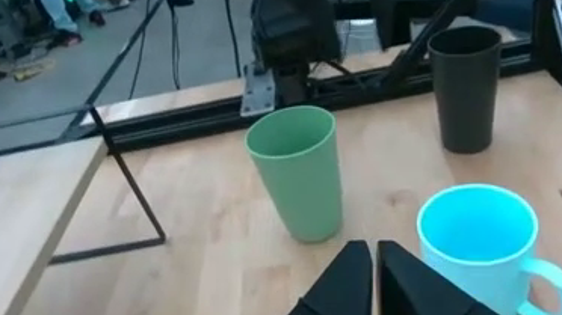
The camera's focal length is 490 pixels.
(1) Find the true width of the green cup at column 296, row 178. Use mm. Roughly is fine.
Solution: Around 71 mm.
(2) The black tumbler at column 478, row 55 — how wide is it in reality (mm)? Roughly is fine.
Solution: Around 66 mm.
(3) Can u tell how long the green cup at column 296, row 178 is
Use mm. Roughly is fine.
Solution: Around 135 mm.
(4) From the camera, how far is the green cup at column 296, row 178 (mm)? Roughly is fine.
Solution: Around 441 mm.
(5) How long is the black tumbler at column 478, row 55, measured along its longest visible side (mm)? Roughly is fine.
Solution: Around 142 mm.
